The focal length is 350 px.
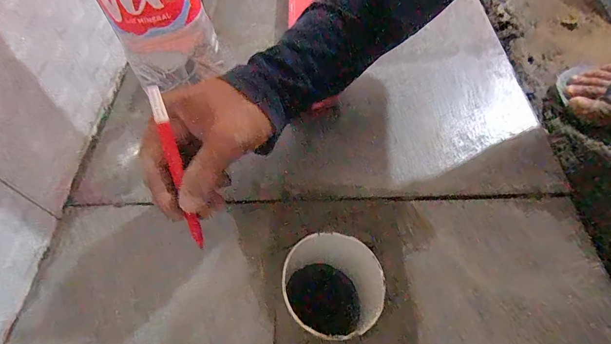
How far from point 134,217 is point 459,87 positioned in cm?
39.4

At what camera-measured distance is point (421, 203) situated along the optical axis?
1.105 feet

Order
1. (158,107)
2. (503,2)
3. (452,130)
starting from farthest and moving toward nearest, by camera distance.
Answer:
(503,2) > (452,130) > (158,107)

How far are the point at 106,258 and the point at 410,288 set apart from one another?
0.913ft

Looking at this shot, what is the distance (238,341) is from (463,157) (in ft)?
0.920

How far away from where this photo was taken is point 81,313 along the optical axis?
0.297m

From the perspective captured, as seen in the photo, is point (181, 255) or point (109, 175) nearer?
point (181, 255)

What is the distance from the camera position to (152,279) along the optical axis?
1.015 feet

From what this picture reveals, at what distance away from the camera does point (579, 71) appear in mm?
486

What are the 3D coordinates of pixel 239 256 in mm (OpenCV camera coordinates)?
(-61, 77, 318)

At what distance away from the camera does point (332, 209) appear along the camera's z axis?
33.3 centimetres

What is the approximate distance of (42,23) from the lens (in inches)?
13.54

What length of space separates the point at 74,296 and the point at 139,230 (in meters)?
0.075

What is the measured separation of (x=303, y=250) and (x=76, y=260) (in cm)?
21.4

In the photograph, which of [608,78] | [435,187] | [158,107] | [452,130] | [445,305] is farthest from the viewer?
[608,78]

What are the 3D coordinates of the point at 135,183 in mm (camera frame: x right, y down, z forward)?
(-181, 12, 366)

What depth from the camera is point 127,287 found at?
0.307 metres

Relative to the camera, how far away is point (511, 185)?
0.339 metres

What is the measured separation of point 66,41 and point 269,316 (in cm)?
35.9

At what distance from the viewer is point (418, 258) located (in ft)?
1.016

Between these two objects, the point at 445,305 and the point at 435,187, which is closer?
the point at 445,305

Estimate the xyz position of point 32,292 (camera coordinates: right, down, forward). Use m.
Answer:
(-0.243, 0.107, 0.308)

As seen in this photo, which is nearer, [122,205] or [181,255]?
[181,255]
